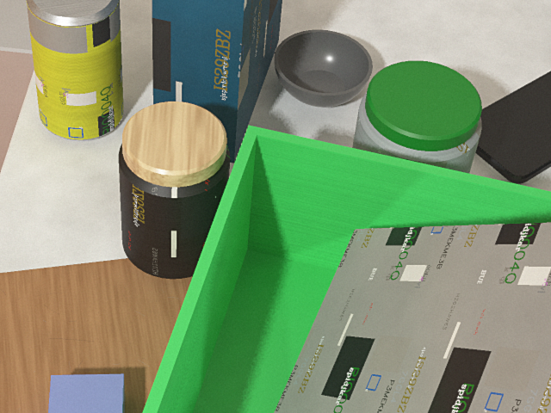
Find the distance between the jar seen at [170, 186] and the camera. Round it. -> The jar seen at [170, 186] sits about 74cm away.
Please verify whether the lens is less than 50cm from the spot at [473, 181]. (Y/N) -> N
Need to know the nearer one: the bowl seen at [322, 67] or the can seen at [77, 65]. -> The can sits closer.
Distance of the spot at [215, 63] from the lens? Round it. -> Close to 82cm.
